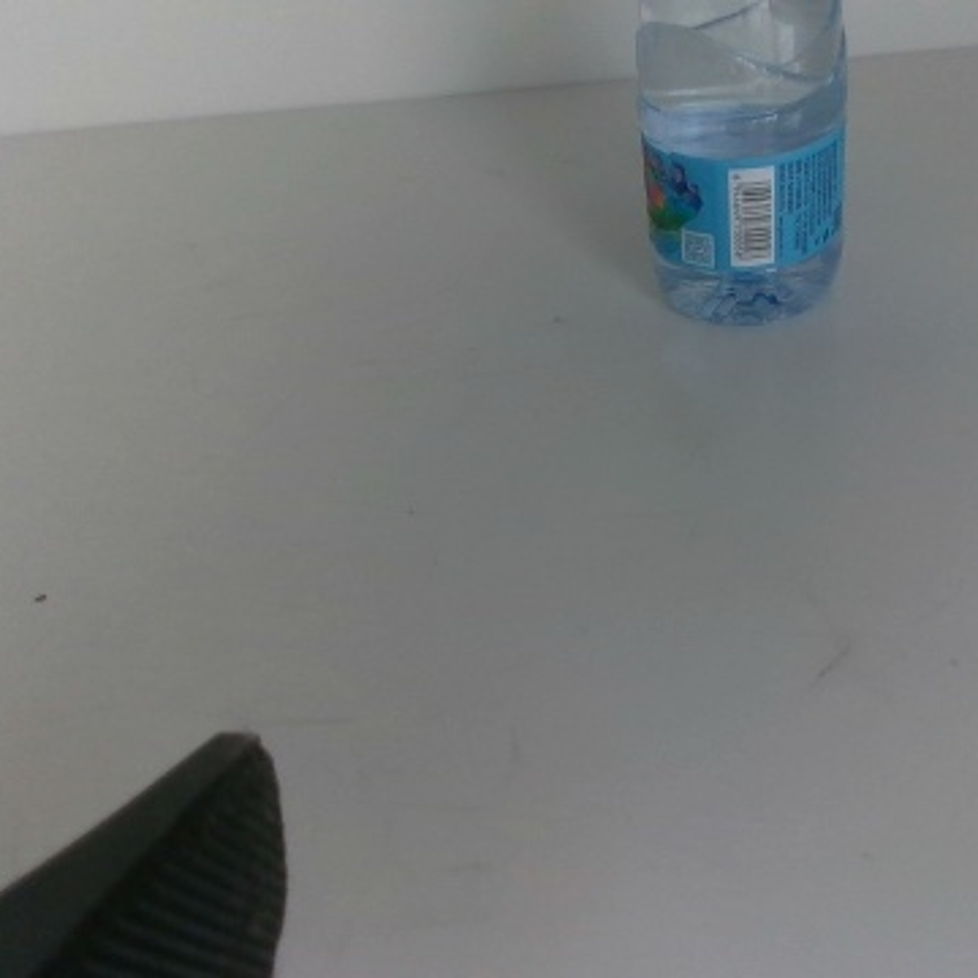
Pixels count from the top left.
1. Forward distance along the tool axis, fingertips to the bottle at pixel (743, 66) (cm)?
28.0
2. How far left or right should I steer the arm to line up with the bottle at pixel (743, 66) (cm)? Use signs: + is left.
-3.7
